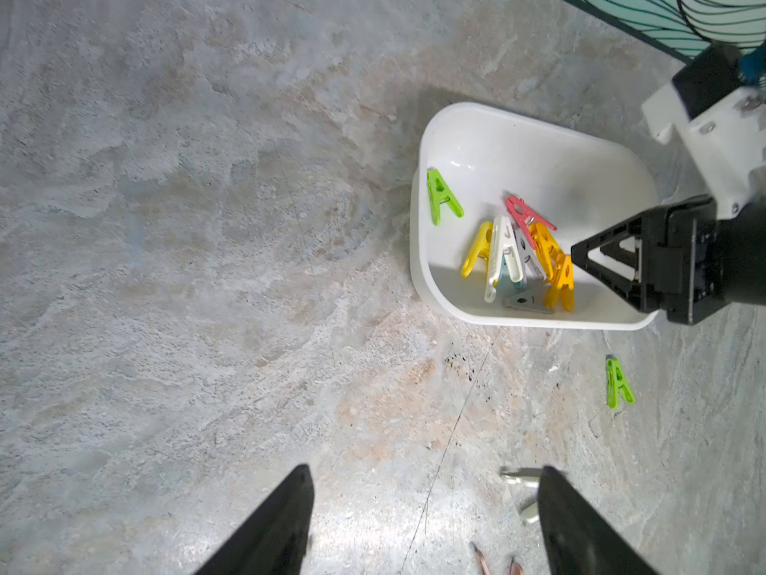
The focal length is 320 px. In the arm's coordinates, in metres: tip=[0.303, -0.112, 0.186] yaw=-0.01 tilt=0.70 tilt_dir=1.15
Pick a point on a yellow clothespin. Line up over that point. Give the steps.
Yellow clothespin: at (484, 234)
Spot straight below the gripper: (355, 397)
Offset right in the image ≈ 0.116 m
Offset up in the image ≈ 0.138 m
Image right, in the arm's axes = (cos(yaw), sin(yaw)) = (cos(-0.01), sin(-0.01)) = (1.000, -0.010)
Image up, in the arm's axes = (-sin(yaw), cos(yaw)) = (0.010, 1.000)
Move = offset right * image right + offset up * image up = 0.116 * (1.000, -0.010) + 0.138 * (0.010, 1.000) = (0.117, 0.137) m
Goal = tip + move = (0.303, -0.112) + (0.117, 0.137) = (0.420, 0.025) m
Distance to move = sqrt(0.117^2 + 0.137^2) = 0.180 m
Lined up before the move (within 0.02 m)? 0.180 >= 0.02, so no
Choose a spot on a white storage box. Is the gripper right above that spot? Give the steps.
White storage box: at (497, 154)
Spot straight below the gripper: (355, 397)
Offset right in the image ≈ 0.126 m
Offset up in the image ≈ 0.211 m
Image right, in the arm's axes = (cos(yaw), sin(yaw)) = (cos(-0.01), sin(-0.01)) = (1.000, -0.010)
Image up, in the arm's axes = (-sin(yaw), cos(yaw)) = (0.010, 1.000)
Move = offset right * image right + offset up * image up = 0.126 * (1.000, -0.010) + 0.211 * (0.010, 1.000) = (0.128, 0.210) m
Goal = tip + move = (0.303, -0.112) + (0.128, 0.210) = (0.431, 0.098) m
Distance to move = sqrt(0.128^2 + 0.210^2) = 0.246 m
Lined up (within 0.02 m)? 0.246 >= 0.02, so no
